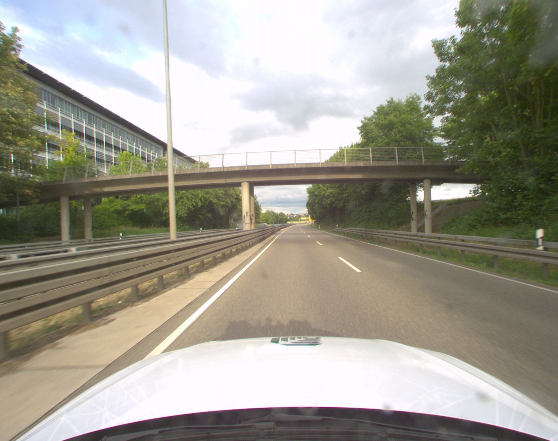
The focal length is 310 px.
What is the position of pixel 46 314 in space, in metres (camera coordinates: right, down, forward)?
(-2.87, 1.15, 3.95)

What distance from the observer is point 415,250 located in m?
16.7

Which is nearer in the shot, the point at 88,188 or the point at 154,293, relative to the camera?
the point at 154,293

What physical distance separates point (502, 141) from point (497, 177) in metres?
2.31

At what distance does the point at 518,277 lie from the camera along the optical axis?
7.75m

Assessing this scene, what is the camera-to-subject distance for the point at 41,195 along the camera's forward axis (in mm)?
26267

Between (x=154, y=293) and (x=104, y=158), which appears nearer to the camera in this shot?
(x=154, y=293)

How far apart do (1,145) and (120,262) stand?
64.0 ft

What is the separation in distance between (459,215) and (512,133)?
10.5 m

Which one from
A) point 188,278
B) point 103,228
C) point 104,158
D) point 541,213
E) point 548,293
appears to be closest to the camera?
point 548,293

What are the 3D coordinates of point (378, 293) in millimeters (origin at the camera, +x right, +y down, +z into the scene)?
(2073, 1493, 6304)

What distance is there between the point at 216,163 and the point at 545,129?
62.5 ft

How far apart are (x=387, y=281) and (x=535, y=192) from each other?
11.0 metres

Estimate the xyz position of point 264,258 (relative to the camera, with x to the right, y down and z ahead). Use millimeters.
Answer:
(-590, 1612, 13155)

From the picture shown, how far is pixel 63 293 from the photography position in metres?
4.21

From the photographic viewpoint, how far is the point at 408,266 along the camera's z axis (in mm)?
10099

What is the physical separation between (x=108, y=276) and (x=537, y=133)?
17242mm

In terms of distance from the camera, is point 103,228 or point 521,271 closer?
point 521,271

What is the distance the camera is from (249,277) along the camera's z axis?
28.7 feet

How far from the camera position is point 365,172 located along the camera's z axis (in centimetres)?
2270

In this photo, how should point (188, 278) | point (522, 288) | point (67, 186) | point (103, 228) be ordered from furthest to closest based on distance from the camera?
point (103, 228) > point (67, 186) > point (188, 278) > point (522, 288)

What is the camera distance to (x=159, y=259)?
270 inches

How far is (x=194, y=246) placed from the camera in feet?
29.8
